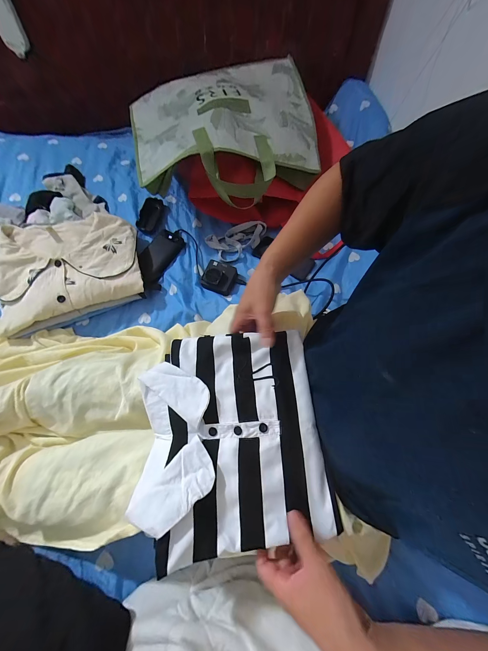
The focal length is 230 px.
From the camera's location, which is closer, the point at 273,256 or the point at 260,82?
the point at 273,256

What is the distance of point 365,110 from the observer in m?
0.791

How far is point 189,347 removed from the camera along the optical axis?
377mm

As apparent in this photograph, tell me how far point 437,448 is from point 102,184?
37.04 inches

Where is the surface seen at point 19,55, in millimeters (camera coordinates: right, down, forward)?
(-599, -720, 612)

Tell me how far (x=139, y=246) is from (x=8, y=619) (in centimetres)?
68.3

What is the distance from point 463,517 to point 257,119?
2.538 feet

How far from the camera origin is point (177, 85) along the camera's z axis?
63.7 centimetres

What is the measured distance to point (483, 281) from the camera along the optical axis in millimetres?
160

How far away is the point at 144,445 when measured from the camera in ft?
1.205

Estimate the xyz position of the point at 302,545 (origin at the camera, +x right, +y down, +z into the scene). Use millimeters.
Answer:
(65, 241, 252)

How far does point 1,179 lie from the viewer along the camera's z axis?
2.226 feet

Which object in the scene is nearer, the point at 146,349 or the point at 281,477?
the point at 281,477

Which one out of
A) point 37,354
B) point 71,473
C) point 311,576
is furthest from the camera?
point 37,354

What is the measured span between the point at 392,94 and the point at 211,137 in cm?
77.0

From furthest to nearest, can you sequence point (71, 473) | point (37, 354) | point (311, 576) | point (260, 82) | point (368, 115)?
point (368, 115) > point (260, 82) > point (37, 354) > point (71, 473) > point (311, 576)

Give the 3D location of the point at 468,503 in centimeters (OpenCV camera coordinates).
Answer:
(16.0, 12.7, 16.4)

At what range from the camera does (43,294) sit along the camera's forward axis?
1.601 feet

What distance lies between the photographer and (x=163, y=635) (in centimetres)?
30.1

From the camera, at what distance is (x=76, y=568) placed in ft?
1.229

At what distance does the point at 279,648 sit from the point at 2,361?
666 mm

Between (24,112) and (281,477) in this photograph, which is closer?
(281,477)

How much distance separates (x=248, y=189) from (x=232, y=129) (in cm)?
15.7
